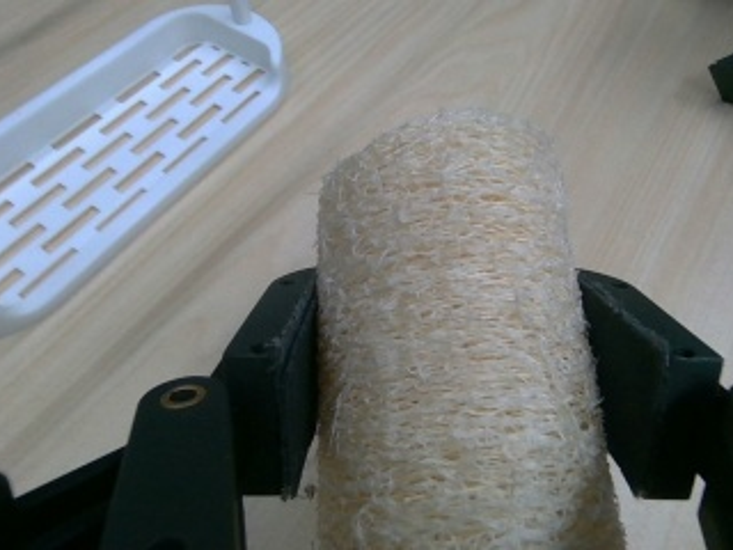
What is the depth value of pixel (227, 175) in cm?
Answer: The depth is 19.6 centimeters.
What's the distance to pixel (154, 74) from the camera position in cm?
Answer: It's about 22.3 centimeters away.
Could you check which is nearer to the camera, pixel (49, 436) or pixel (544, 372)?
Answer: Pixel (544, 372) is closer.
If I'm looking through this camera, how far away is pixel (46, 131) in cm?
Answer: The depth is 20.1 centimeters.
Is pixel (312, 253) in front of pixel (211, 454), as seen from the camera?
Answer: no
